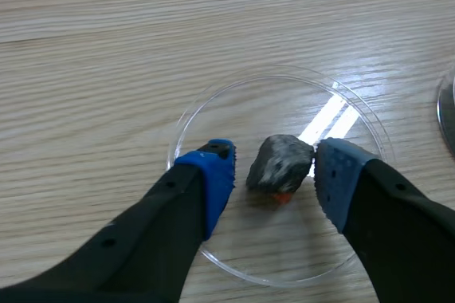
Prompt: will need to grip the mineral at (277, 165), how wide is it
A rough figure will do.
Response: It's about 2 centimetres across.

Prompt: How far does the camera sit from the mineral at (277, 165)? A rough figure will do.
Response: It's about 12 centimetres away.

